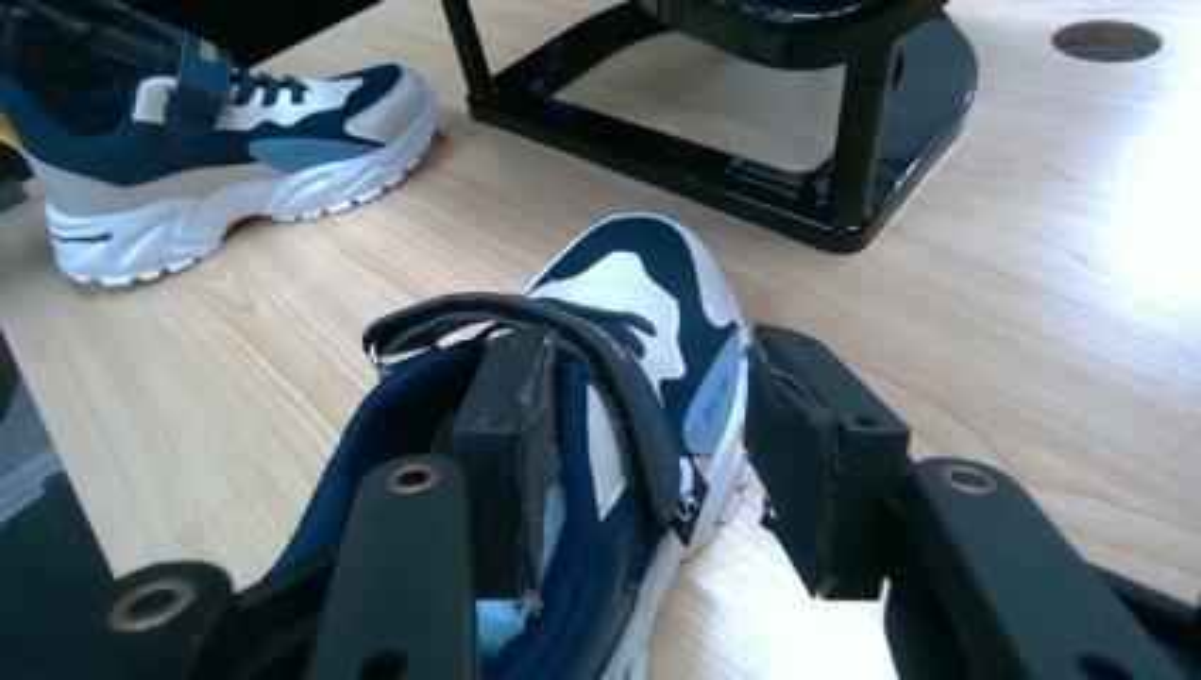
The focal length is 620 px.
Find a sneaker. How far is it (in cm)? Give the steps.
Location: (168, 157)
Opposite edges: (202, 40), (238, 218)
Span in pixels = √((238 − 202)² + (218 − 40)²) = 182 px
Actual span ≈ 9.1 cm
Distance from the camera = focal length × actual span ÷ span in pixels = 620 × 9.1 ÷ 182 = 31.0 cm
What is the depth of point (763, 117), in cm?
34.7
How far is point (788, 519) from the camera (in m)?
0.088
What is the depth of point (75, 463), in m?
0.264
